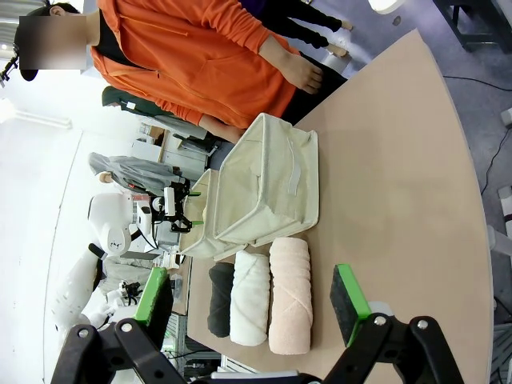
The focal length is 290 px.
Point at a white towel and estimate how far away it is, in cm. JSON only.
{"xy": [250, 298], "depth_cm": 61.6}
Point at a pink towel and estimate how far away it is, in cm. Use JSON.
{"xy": [290, 295], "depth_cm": 49.1}
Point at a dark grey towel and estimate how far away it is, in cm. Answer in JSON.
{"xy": [220, 300], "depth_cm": 75.5}
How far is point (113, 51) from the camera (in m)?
0.634
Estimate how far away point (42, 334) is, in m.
3.486
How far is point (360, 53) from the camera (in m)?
1.798
